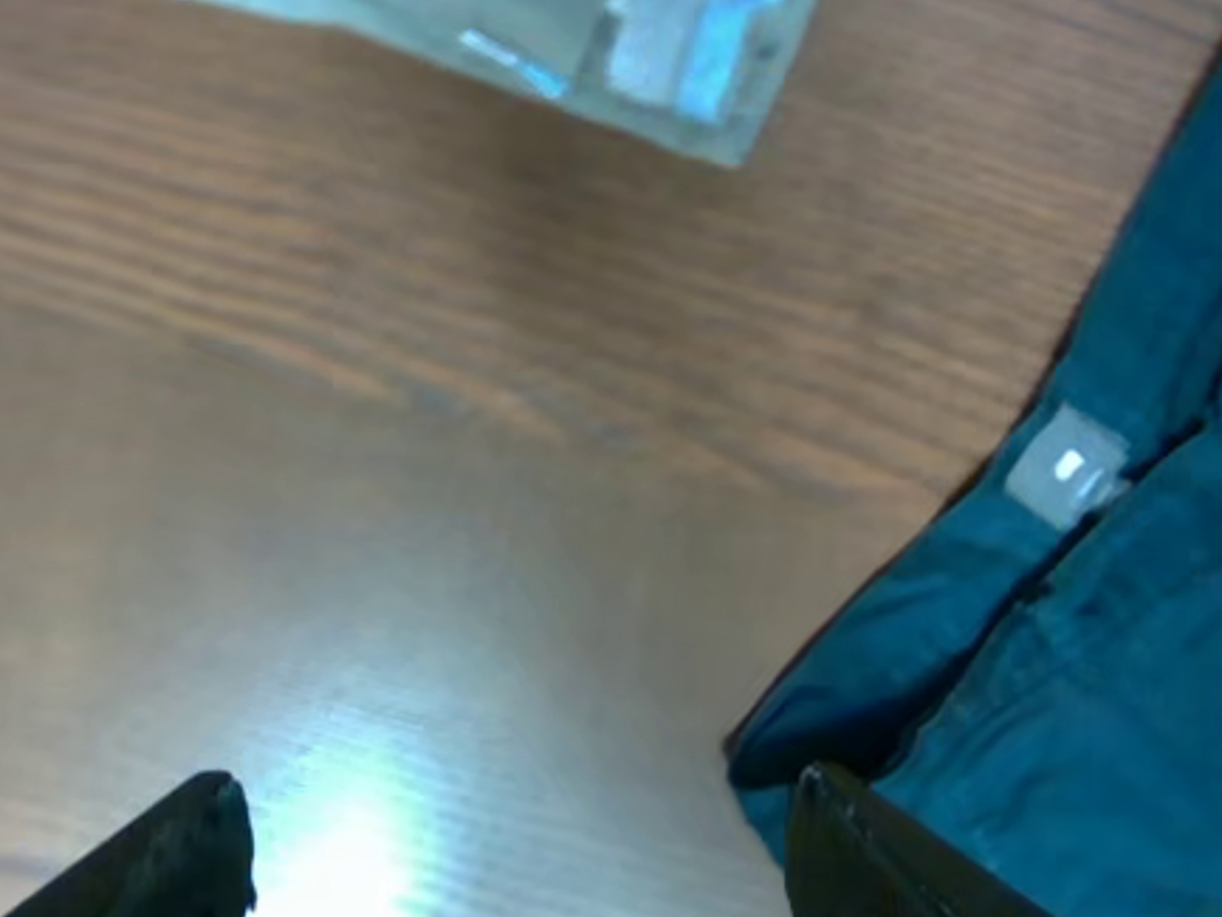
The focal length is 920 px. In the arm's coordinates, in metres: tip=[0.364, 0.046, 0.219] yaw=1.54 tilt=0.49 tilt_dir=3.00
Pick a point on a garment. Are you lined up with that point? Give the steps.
Garment: pixel (1113, 689)
Going straight down, the gripper lands at: (479, 606)
Offset right in the image ≈ 0.228 m
Offset up in the image ≈ -0.029 m
Image right, in the arm's axes = (cos(yaw), sin(yaw)) = (cos(1.54), sin(1.54)) = (0.031, 1.000)
Image up, in the arm's axes = (-sin(yaw), cos(yaw)) = (-1.000, 0.031)
Move = offset right × image right + offset up × image up = 0.228 × (0.031, 1.000) + (-0.029) × (-1.000, 0.031) = (0.036, 0.227) m
Target = tip + move = (0.364, 0.046) + (0.036, 0.227) = (0.400, 0.273) m
Distance to move = √(0.036² + 0.227²) = 0.230 m
Lined up (within 0.02 m)? 0.230 ≥ 0.02, so no
